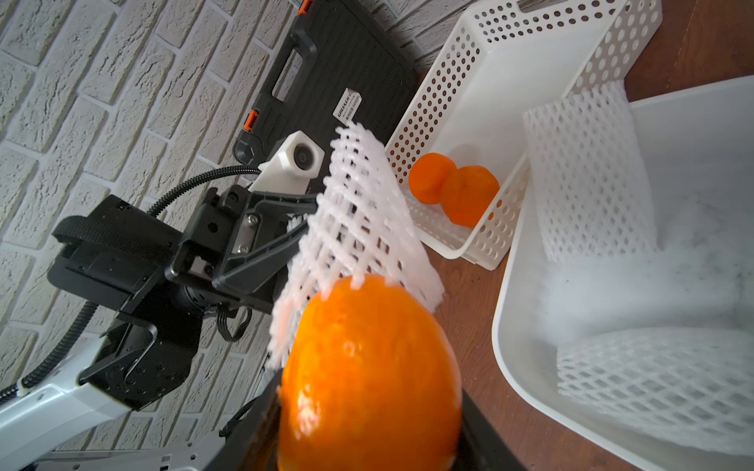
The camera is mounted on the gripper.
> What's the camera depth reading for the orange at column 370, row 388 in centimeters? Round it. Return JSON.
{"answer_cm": 6}
